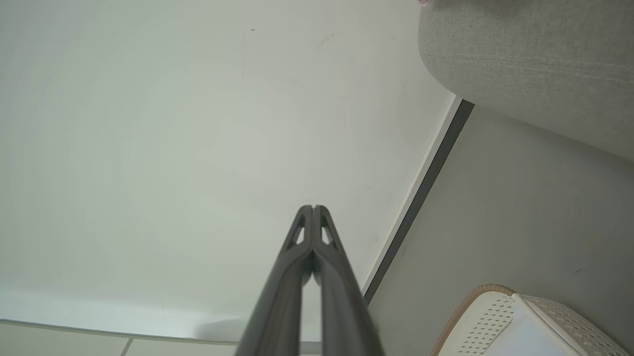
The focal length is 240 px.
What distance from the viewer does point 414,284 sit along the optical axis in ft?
2.564

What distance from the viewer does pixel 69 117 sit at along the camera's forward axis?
1.883ft

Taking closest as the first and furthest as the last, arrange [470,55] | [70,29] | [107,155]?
1. [470,55]
2. [70,29]
3. [107,155]

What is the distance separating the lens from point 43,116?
564 mm

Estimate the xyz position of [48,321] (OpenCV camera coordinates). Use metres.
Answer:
(-1.140, 0.533, 0.966)

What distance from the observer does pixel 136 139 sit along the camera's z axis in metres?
0.617

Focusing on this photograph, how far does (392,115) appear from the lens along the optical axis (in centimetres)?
62.9

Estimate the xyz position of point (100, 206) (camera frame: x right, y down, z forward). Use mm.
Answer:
(-642, 27, 709)

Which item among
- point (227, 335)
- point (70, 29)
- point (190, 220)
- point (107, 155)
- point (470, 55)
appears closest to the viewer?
point (470, 55)

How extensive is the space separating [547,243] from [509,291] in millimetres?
177

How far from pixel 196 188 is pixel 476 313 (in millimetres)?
728

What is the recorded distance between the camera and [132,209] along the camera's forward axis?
722 mm

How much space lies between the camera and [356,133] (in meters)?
0.649

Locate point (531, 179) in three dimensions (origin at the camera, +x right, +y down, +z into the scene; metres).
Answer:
(0.437, -0.037, 0.470)

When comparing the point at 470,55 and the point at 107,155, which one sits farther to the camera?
the point at 107,155

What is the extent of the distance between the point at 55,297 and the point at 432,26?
1.457 metres

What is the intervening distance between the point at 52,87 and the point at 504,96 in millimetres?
876

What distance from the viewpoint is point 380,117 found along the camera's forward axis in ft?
2.073

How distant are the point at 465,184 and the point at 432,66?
413 mm

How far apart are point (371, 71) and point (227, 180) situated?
47.9 centimetres

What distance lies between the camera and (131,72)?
0.538m

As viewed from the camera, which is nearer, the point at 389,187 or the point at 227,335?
the point at 389,187

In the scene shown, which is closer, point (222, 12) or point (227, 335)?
point (222, 12)
